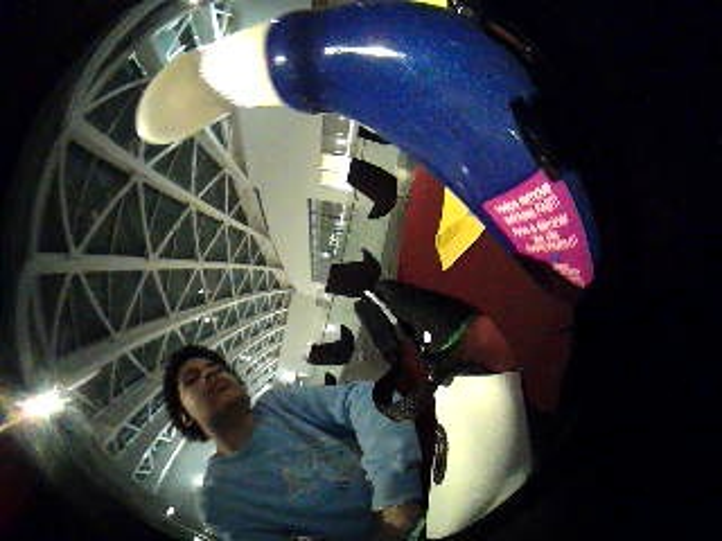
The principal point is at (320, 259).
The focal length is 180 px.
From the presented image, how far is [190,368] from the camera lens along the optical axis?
30.0cm

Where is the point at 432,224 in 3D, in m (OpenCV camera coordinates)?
(0.254, -0.078, 0.351)

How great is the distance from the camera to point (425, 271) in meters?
0.35

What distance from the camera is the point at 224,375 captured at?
0.33 m

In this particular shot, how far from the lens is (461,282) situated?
227 millimetres

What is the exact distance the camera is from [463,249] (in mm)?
223

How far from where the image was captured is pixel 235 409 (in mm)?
283

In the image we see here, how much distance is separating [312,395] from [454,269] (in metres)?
0.41

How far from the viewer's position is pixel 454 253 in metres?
0.25

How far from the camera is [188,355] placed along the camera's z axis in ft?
1.18

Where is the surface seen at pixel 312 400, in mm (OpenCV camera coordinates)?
(-18, 330, 334)

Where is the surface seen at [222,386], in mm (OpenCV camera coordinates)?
(-218, 287, 299)

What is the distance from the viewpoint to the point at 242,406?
11.91 inches
